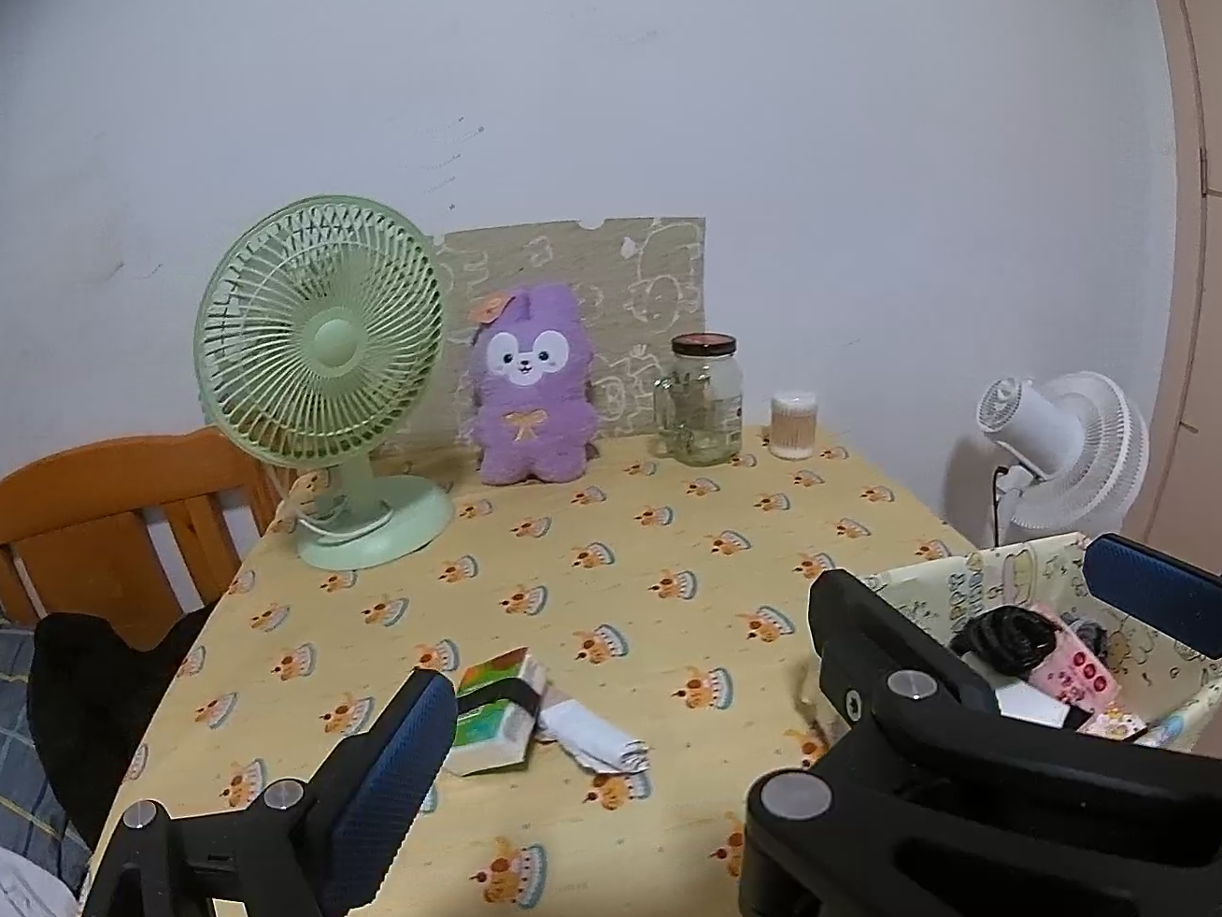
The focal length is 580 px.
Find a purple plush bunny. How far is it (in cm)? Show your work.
Pixel: (532, 351)
Edge pixels: (476, 387), (586, 381)
Span in pixels = sqrt((586 - 476)**2 + (387 - 381)**2) = 110 px
Real span ~ 12.4 cm
Distance = focal length * real span / span in pixels = 580 * 12.4 / 110 = 65.4 cm
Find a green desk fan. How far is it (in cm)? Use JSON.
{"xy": [320, 317], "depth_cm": 35.1}
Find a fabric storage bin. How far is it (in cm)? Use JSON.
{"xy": [959, 582], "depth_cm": 29.4}
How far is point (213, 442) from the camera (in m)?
0.579
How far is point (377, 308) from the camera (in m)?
0.388
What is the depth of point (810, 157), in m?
0.635
